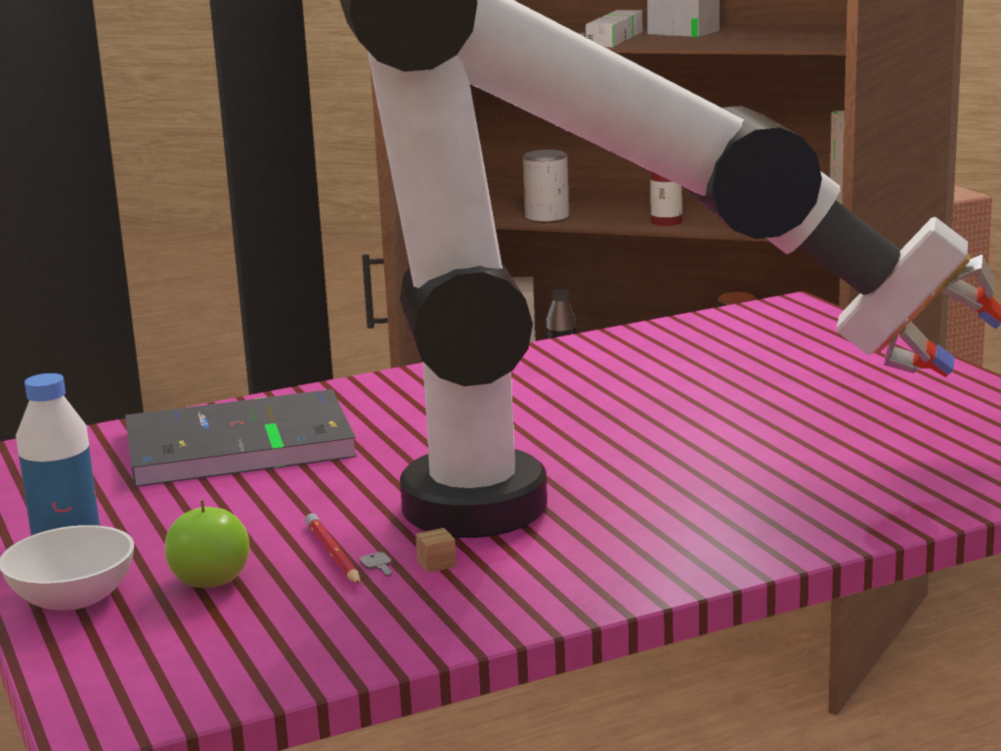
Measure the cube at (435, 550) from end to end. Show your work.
Physical size ≈ 3.1 cm
Edge pixels: (431, 530), (440, 569)
Size in pixels = √((440 − 431)² + (569 − 530)²) = 40 px
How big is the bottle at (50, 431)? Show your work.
Physical size ≈ 12.5 cm
Edge pixels: (42, 373), (65, 526)
Size in pixels = √((65 − 42)² + (526 − 373)²) = 155 px
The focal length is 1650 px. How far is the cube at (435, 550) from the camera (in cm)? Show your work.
Depth = focal length × physical size / size in pixels = 1650 × 3.1 / 40 = 127.9 cm
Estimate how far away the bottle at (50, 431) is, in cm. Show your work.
Depth = focal length × physical size / size in pixels = 1650 × 12.5 / 155 = 133.1 cm
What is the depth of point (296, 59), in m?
2.67
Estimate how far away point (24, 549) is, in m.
1.29
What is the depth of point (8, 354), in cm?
325.7
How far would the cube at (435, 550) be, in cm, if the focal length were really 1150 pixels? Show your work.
Depth = focal length × physical size / size in pixels = 1150 × 3.1 / 40 = 89.1 cm
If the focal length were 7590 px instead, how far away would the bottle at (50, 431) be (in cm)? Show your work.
Depth = focal length × physical size / size in pixels = 7590 × 12.5 / 155 = 612.1 cm
